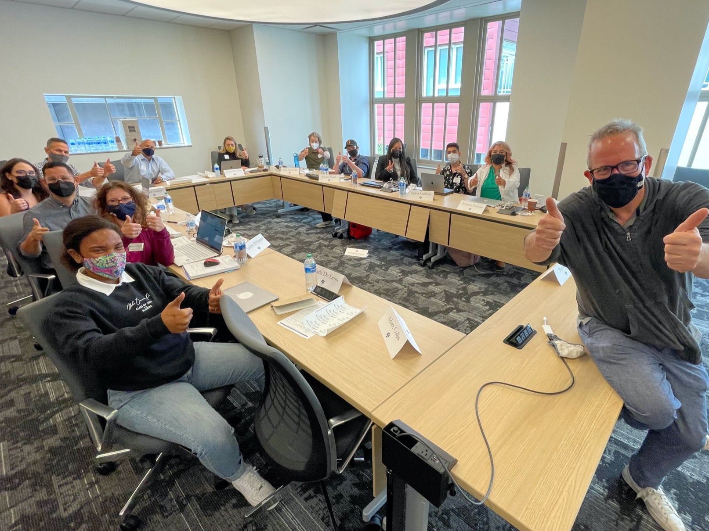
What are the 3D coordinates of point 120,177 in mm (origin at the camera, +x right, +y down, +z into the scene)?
(-3463, -1312, 5558)

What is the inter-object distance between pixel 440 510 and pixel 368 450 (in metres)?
0.42

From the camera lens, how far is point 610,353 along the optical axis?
4.01ft

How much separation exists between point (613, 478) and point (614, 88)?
341 cm

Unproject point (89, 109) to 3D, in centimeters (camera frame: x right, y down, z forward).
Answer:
(-431, -257, 619)

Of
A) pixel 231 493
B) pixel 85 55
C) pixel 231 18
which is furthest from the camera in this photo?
pixel 85 55

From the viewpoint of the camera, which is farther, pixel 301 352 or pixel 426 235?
pixel 426 235

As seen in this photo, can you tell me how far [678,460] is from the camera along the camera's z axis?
1.27 metres

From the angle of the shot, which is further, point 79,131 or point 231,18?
point 79,131

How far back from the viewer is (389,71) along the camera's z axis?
753 cm

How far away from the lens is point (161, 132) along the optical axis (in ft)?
22.6

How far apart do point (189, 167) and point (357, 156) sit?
3777 millimetres

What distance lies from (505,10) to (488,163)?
3.36 meters

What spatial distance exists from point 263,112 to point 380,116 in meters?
2.68

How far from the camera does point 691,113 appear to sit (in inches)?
117

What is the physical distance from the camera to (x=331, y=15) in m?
2.65

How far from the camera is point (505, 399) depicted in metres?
1.14

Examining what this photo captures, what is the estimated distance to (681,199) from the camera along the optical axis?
1.18 meters

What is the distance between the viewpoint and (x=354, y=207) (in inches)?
176

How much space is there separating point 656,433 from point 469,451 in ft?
3.35

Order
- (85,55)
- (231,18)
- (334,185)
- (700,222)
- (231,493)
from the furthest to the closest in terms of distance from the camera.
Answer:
(85,55), (334,185), (231,18), (231,493), (700,222)

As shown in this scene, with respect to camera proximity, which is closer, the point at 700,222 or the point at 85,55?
the point at 700,222

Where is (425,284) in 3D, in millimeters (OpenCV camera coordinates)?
(771, 199, 3502)
